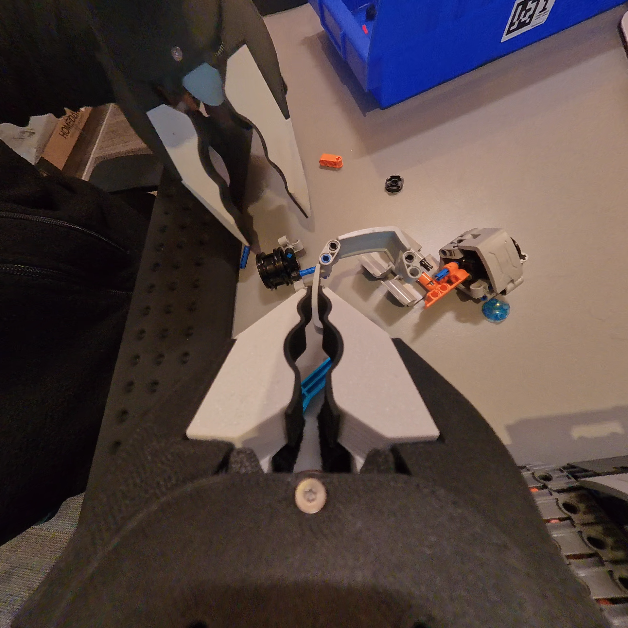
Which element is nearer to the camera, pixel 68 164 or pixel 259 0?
pixel 259 0

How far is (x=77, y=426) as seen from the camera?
20.7 centimetres

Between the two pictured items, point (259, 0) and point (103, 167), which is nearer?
point (259, 0)

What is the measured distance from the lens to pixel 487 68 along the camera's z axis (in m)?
0.26

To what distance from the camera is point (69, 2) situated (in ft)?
0.73

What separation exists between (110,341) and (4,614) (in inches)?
61.35

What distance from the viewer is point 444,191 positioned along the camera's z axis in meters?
0.23

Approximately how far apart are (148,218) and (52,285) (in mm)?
184

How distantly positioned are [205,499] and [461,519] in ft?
0.15

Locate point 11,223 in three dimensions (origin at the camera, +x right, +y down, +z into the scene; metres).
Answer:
(-0.215, -0.064, 0.187)

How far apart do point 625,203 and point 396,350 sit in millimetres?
240

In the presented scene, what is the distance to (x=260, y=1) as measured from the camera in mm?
369

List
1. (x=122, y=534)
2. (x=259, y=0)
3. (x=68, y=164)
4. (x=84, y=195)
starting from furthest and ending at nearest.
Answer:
(x=68, y=164)
(x=259, y=0)
(x=84, y=195)
(x=122, y=534)

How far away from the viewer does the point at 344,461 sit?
0.18 meters

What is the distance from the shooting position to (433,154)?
0.24m

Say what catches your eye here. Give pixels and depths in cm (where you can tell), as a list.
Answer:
- blue clear dish (495, 309)
- grey curved panel (370, 239): 14.6 cm
- blue bin (442, 44): 23.1 cm

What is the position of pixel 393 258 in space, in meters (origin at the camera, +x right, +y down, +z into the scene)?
(0.047, -0.033, 0.156)

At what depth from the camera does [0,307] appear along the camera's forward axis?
0.552 feet
